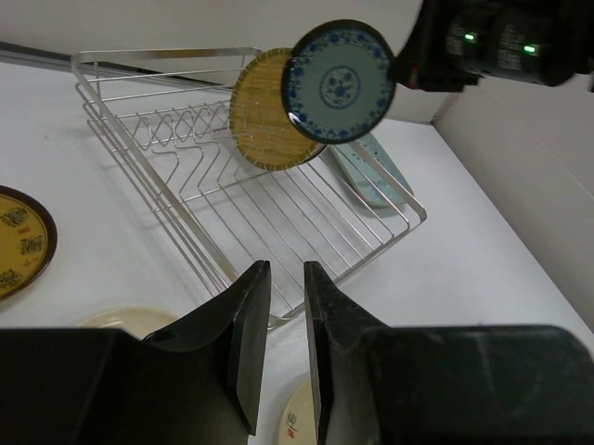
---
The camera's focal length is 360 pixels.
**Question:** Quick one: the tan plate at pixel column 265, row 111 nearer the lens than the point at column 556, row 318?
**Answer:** Yes.

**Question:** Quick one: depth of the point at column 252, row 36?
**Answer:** Around 63.8cm.

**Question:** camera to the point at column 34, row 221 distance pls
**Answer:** Around 37.1cm.

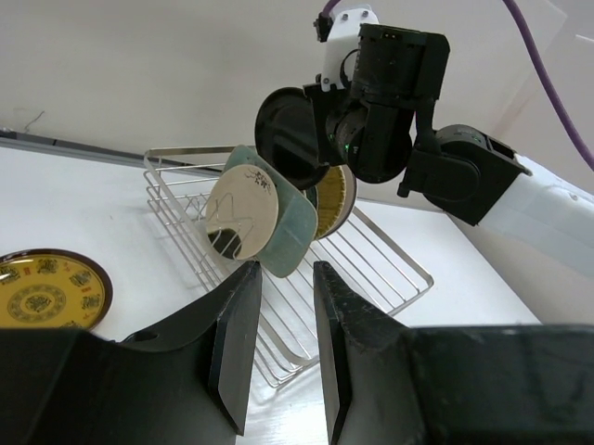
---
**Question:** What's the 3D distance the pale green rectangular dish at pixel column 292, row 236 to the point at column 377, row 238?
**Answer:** Around 32.8cm.

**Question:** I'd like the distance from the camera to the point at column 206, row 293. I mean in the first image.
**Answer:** Around 42.2cm.

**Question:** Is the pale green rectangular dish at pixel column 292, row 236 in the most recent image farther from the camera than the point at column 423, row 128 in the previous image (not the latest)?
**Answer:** No.

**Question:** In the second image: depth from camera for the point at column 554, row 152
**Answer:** Around 83.3cm.

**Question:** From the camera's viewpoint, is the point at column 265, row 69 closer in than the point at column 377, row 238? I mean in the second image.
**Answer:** Yes.

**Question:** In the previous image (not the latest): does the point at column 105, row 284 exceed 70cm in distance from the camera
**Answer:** No.

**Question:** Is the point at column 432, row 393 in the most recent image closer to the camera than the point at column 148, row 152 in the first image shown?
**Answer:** Yes.

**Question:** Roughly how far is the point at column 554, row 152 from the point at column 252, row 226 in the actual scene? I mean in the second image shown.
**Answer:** Around 74.1cm.

